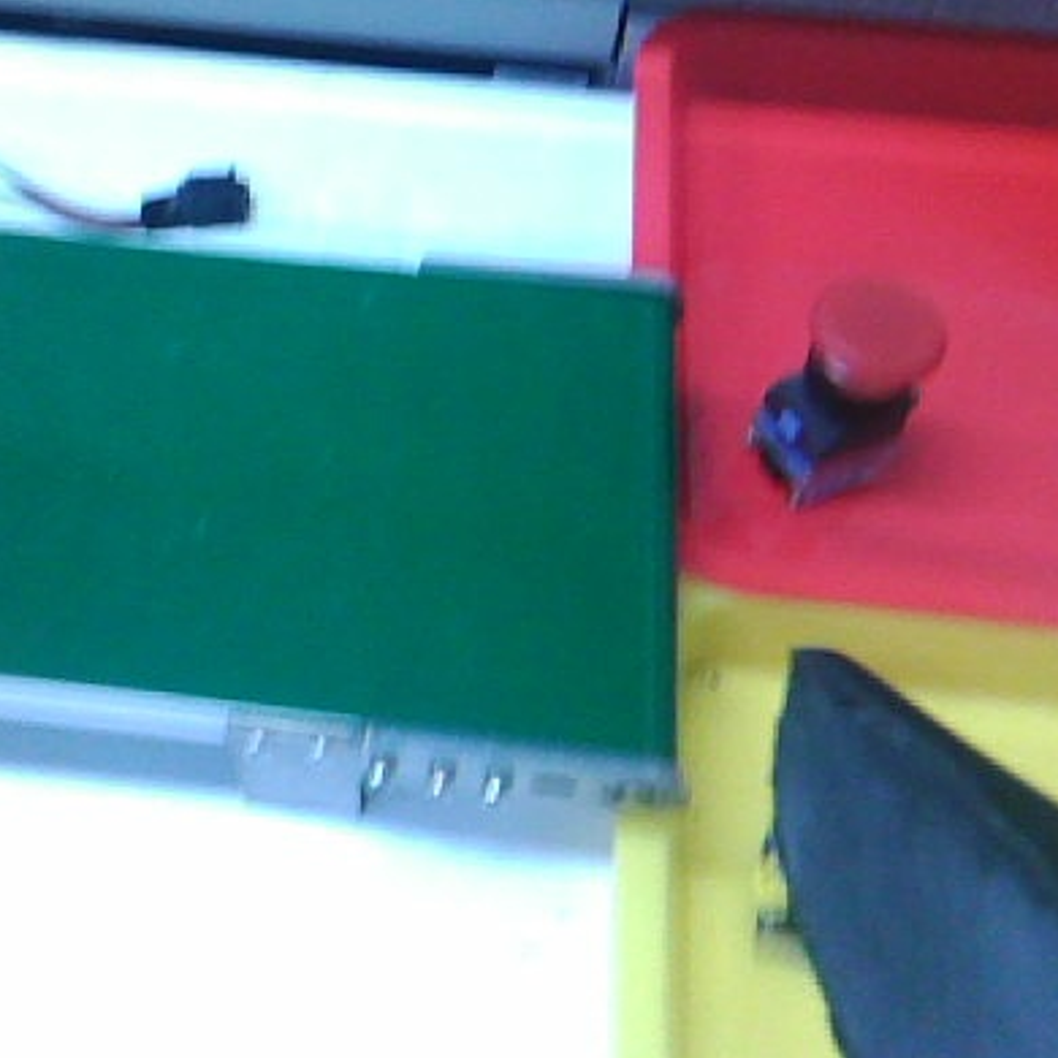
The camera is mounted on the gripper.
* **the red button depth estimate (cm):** 38
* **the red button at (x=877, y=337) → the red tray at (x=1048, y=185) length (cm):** 19
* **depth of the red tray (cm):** 51
